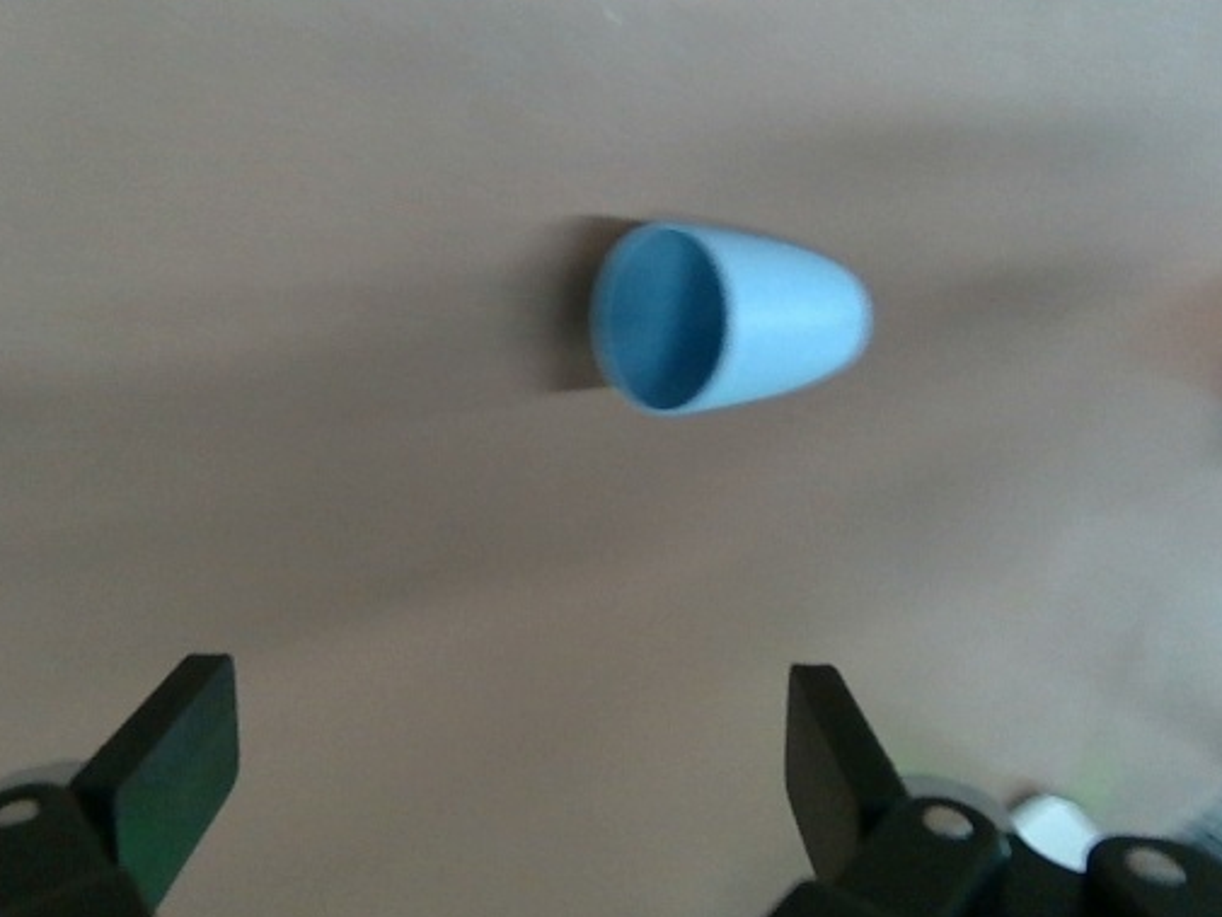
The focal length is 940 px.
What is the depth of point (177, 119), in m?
0.291
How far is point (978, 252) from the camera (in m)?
0.535
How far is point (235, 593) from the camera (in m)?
0.359
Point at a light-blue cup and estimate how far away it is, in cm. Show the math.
Position in the image: (753, 337)
Edge pixels: (730, 231), (730, 405)
Apparent span = 405 - 231 = 174 px
Actual span ≈ 6.9 cm
Distance from the camera = focal length × actual span / apparent span = 940 × 6.9 / 174 = 37.3 cm
